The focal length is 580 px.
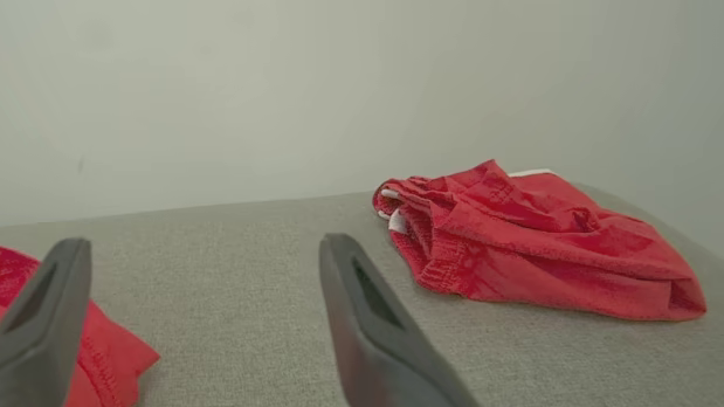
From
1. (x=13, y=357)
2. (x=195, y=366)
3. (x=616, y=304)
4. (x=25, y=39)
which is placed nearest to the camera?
(x=13, y=357)

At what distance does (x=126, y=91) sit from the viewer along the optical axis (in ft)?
1.83

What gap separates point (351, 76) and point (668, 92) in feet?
1.16

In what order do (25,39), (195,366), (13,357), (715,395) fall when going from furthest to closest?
(25,39), (715,395), (195,366), (13,357)

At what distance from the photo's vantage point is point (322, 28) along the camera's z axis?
0.59 metres

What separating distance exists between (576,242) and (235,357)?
0.20 metres

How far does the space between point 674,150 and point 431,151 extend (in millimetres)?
284

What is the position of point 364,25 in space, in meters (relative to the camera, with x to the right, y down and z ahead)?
(0.001, -0.182, 0.597)

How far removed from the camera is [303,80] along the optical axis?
0.60 metres

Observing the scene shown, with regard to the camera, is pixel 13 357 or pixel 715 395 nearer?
pixel 13 357

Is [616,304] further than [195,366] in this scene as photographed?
Yes

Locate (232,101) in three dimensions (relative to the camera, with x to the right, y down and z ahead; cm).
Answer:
(-13.5, -10.8, 59.3)

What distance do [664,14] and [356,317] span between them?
2.285 ft

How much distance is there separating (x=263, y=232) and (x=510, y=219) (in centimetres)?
17.0

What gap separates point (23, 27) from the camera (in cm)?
50.7

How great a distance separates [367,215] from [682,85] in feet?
1.46

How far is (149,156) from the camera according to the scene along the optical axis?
59.3 centimetres

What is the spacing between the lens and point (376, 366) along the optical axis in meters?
0.09

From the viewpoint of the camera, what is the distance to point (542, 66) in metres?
0.66

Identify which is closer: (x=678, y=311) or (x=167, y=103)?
(x=678, y=311)

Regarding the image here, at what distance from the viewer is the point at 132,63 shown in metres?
0.55

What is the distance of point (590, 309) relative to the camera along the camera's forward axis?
349 mm

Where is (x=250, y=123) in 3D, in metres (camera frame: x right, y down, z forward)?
(-0.118, -0.086, 0.607)
